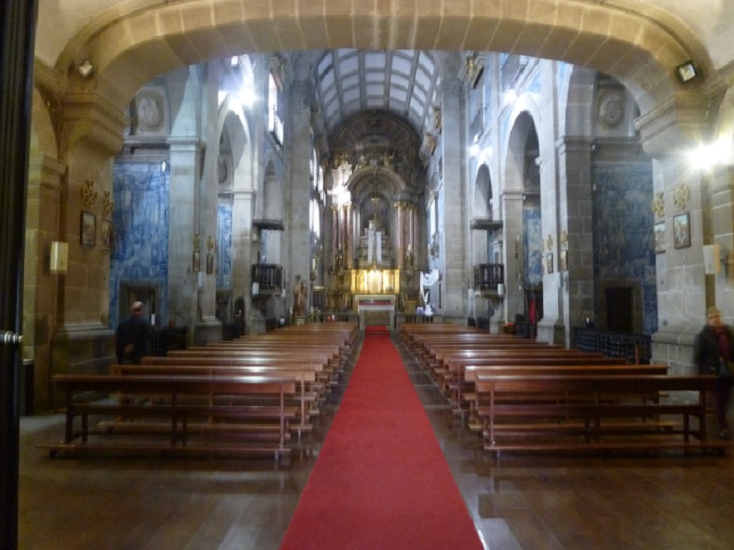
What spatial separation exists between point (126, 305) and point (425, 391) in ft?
23.0

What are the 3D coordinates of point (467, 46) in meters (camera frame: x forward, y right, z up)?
(7.38, 1.35, 3.07)

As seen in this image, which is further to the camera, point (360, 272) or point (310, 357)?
point (360, 272)

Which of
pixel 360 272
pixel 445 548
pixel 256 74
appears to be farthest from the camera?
pixel 360 272

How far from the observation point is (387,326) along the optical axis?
2586 cm

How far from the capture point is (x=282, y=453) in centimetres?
455

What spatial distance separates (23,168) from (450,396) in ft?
20.8

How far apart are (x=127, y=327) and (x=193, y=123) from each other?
18.5ft

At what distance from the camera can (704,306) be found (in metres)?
6.96

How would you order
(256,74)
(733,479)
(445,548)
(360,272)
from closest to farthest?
(445,548) < (733,479) < (256,74) < (360,272)

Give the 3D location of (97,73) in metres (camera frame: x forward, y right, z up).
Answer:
(6.78, -3.33, 2.49)

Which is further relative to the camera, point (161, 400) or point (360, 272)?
point (360, 272)

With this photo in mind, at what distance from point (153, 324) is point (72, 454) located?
22.8 ft

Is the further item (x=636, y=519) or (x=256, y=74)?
(x=256, y=74)

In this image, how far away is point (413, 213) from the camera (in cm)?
3478

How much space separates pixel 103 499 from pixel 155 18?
568 cm

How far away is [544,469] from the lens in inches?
168

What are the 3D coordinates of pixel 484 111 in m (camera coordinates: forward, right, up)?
(19.53, 4.17, 5.82)

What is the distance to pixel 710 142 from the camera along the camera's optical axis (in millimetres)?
6921

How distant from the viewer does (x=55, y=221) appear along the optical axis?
6705 mm

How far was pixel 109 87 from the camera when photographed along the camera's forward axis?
705 cm

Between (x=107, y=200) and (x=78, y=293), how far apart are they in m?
1.44

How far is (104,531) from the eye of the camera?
3.08 m
